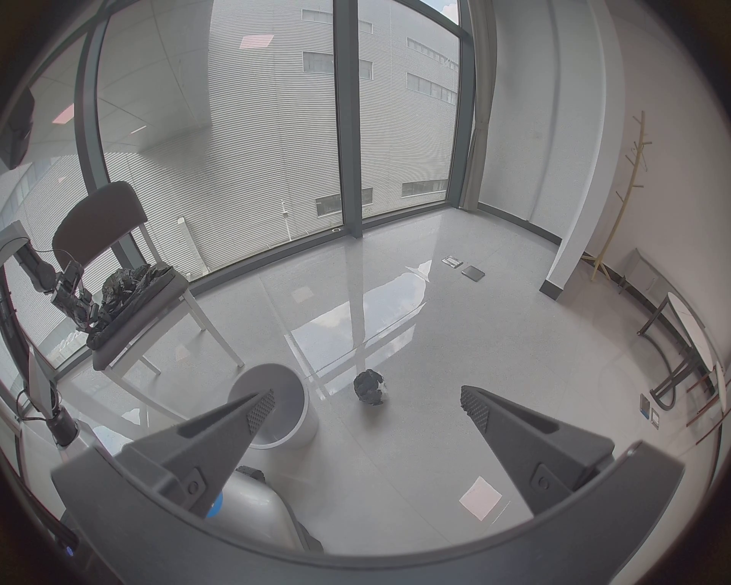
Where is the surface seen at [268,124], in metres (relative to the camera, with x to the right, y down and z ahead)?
(-0.566, -0.978, 0.855)

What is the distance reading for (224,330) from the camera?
0.84m

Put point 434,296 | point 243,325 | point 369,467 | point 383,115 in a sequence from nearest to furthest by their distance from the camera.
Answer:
1. point 369,467
2. point 243,325
3. point 434,296
4. point 383,115

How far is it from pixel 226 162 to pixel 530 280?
206.6cm

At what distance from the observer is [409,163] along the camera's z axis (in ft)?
5.30

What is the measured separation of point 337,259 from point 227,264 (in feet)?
2.47

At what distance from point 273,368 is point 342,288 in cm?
64.9

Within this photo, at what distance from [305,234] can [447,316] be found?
1.13 m

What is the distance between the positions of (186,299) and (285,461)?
0.56 meters

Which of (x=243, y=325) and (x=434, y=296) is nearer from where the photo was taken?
(x=243, y=325)

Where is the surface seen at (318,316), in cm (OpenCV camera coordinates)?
(-22.3, 11.3, 92.7)

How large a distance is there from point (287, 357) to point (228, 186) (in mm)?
1016

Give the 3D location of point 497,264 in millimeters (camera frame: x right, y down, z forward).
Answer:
(963, -207, 1267)

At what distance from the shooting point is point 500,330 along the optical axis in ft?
2.74

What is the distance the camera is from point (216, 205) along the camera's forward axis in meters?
0.93

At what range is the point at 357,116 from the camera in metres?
0.98

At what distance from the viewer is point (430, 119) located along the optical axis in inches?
57.09

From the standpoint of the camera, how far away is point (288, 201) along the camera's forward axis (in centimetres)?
120.0

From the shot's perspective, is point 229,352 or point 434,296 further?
point 434,296

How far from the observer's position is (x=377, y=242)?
1.47 meters

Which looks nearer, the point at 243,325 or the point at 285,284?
the point at 243,325

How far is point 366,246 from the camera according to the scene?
4.673 ft

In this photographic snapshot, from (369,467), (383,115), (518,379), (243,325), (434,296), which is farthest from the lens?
(383,115)
